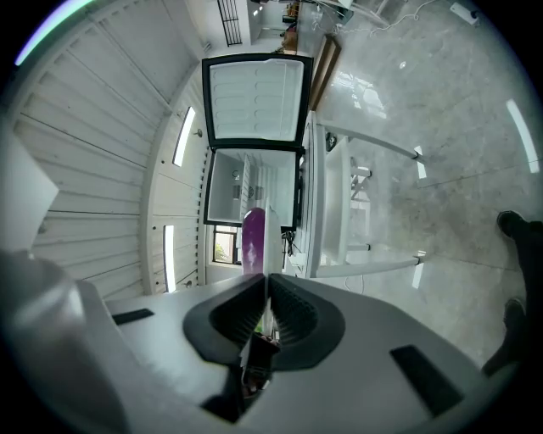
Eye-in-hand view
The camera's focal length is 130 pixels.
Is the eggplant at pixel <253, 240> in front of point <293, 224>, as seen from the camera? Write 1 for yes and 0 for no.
1
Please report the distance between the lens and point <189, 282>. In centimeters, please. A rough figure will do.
Close to 236 cm.
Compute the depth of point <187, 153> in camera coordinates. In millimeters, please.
Depth: 2584 mm.
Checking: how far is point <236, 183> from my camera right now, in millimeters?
Estimated at 848 mm.
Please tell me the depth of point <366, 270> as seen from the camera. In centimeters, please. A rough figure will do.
53 cm or so.
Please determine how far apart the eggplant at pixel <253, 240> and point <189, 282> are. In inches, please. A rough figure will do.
About 126 in, straight-line.
